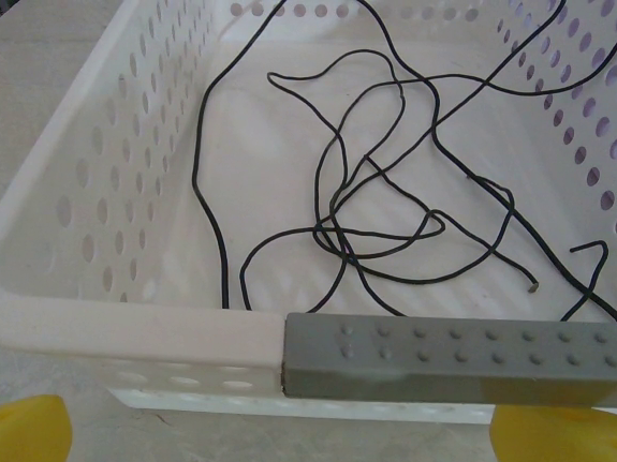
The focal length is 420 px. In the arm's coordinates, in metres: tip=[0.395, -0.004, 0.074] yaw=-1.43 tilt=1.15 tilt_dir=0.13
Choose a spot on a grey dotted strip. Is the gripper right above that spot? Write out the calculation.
Grey dotted strip: at (454, 359)
Spot straight below the gripper: (279, 417)
Offset right in the picture ≈ 0.029 m
Offset up in the picture ≈ 0.000 m
Picture right, in the arm's axes = (cos(yaw), sin(yaw)) = (cos(-1.43), sin(-1.43)) = (0.140, -0.990)
Picture up, in the arm's axes = (-sin(yaw), cos(yaw)) = (0.990, 0.140)
Move = offset right * picture right + offset up * picture up = 0.029 * (0.140, -0.990) + 0.000 * (0.990, 0.140) = (0.004, -0.029) m
Target = tip + move = (0.395, -0.004) + (0.004, -0.029) = (0.399, -0.033) m
Length of the move = sqrt(0.004^2 + (-0.029)^2) = 0.029 m
Lined up (within 0.02 m)? 0.029 >= 0.02, so no
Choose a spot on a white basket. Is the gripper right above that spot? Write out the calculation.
White basket: at (100, 322)
Spot straight below the gripper: (279, 417)
Offset right in the picture ≈ -0.033 m
Offset up in the picture ≈ 0.008 m
Picture right, in the arm's axes = (cos(yaw), sin(yaw)) = (cos(-1.43), sin(-1.43)) = (0.140, -0.990)
Picture up, in the arm's axes = (-sin(yaw), cos(yaw)) = (0.990, 0.140)
Move = offset right * picture right + offset up * picture up = -0.033 * (0.140, -0.990) + 0.008 * (0.990, 0.140) = (0.003, 0.034) m
Target = tip + move = (0.395, -0.004) + (0.003, 0.034) = (0.398, 0.030) m
Length of the move = sqrt(0.003^2 + 0.034^2) = 0.034 m
Lined up (within 0.02 m)? 0.034 >= 0.02, so no
